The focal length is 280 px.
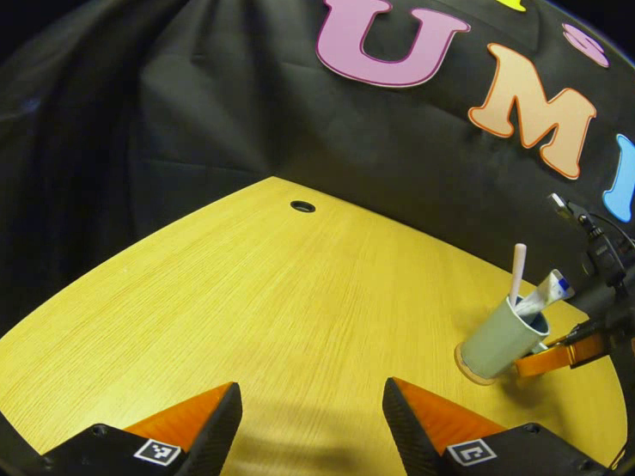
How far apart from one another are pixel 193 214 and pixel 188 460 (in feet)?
1.363

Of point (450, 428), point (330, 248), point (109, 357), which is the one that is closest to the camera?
point (450, 428)

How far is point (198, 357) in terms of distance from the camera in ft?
0.653

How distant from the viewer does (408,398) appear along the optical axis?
0.358 feet

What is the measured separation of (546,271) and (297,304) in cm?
72.6

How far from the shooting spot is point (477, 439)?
0.192 ft

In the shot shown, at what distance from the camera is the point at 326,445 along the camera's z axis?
0.153 m

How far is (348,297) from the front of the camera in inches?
13.16

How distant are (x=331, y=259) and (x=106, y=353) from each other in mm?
322

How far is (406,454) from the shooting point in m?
0.081

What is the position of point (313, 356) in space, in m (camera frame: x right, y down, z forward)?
(-0.004, 0.125, 0.237)

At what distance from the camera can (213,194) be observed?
0.618m

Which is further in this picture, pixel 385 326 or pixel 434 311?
pixel 434 311

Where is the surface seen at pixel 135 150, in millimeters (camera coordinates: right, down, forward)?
(-438, -262, 538)

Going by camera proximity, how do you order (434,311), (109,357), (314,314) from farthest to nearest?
(434,311) → (314,314) → (109,357)

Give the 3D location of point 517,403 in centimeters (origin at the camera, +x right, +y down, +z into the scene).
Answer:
(26.2, 22.5, 21.9)

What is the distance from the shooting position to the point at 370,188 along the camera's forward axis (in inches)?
24.31

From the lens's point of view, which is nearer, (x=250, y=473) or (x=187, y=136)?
(x=250, y=473)

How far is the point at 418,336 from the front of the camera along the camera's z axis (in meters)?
0.296

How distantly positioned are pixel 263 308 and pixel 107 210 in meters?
0.577

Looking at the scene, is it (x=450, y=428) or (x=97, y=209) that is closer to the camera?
(x=450, y=428)

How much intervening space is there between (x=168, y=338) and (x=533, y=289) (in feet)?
2.714

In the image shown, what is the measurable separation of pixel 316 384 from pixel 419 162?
0.535m
